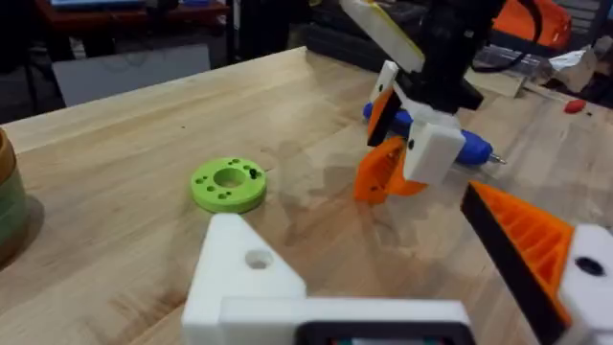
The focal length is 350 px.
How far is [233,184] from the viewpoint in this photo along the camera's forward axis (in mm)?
431

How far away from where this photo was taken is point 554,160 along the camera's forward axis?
1.868 feet

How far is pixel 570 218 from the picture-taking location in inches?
17.87

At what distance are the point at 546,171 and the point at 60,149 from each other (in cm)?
70.0

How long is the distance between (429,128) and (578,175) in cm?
41.3

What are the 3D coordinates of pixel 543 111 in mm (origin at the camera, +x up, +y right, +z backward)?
(133, 497, -723)

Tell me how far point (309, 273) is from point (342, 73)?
1.796ft

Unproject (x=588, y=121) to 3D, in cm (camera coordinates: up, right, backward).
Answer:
(11.1, 57.7, -70.6)

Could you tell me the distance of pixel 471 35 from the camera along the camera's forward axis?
0.928ft

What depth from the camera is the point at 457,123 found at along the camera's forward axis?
0.296 m

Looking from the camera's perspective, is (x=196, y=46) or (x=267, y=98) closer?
(x=267, y=98)

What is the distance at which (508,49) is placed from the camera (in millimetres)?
744

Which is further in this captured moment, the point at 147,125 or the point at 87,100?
the point at 87,100

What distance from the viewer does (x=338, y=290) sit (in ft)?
1.084

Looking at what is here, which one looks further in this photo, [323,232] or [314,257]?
[323,232]

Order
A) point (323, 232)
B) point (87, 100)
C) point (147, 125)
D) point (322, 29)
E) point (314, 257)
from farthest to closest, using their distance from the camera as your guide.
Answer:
point (87, 100)
point (322, 29)
point (147, 125)
point (323, 232)
point (314, 257)

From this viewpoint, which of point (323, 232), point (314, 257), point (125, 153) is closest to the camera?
point (314, 257)

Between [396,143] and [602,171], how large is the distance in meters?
0.413

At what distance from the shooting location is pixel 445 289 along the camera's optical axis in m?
0.344

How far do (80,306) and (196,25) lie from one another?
1513 millimetres

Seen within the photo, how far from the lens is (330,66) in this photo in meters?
0.802

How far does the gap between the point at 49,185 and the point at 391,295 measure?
39.8 centimetres

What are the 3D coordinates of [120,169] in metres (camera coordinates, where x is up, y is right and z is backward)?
(0.009, -0.231, -0.439)
